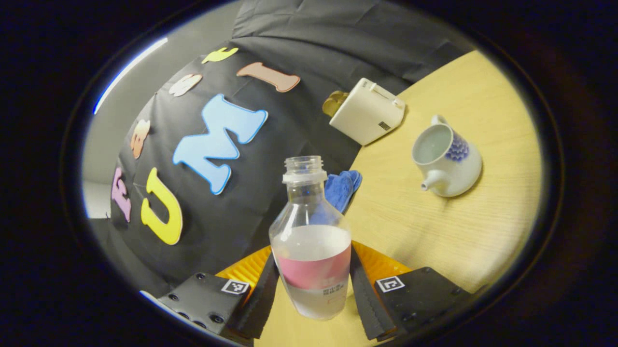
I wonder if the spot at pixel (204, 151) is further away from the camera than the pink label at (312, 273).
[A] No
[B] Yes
B
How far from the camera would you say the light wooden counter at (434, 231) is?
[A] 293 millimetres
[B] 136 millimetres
B
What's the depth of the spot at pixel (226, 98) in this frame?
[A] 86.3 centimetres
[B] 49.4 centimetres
B
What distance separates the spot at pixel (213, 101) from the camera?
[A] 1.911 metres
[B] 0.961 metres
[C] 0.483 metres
C
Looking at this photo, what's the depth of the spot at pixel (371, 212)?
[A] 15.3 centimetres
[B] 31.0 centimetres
B
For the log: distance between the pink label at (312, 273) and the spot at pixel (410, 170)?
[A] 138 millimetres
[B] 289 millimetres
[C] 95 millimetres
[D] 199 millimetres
B
